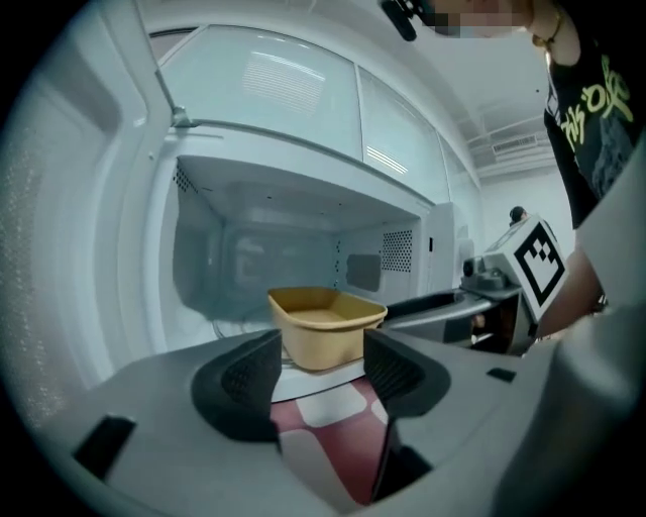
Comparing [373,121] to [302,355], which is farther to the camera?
[373,121]

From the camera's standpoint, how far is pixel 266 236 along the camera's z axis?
0.355 m

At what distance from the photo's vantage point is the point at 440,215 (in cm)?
20.0

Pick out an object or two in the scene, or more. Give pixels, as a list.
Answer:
- container [325,325]

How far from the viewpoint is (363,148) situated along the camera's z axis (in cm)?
64.3

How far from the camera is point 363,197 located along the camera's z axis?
0.151 m

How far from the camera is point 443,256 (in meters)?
0.196

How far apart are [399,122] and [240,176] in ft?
4.287

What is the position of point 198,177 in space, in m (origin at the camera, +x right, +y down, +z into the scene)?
(-0.113, -0.072, 0.103)

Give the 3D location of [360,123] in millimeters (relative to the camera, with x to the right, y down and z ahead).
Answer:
(190, -713, 644)

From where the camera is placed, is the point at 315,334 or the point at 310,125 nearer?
the point at 315,334

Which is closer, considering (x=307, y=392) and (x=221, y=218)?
(x=307, y=392)

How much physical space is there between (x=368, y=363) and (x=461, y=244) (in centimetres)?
24.3

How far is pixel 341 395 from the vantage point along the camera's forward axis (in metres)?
0.138

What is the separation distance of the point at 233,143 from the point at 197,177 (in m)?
0.048

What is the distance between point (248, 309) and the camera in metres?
0.273

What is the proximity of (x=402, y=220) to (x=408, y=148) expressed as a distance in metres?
1.042

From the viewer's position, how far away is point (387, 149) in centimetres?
73.3
